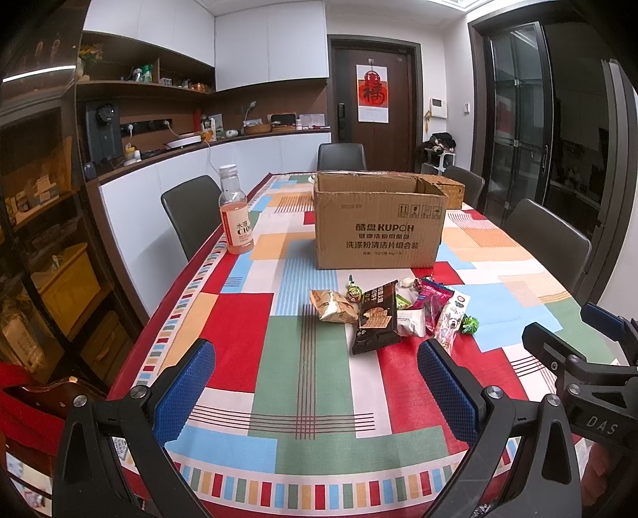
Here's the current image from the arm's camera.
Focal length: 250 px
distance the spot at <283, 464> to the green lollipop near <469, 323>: 29.5 cm
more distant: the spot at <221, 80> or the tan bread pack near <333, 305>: the spot at <221, 80>
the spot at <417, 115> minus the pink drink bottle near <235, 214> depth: 153.0 cm
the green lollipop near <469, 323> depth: 29.2 cm
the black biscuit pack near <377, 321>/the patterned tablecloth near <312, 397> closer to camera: the patterned tablecloth
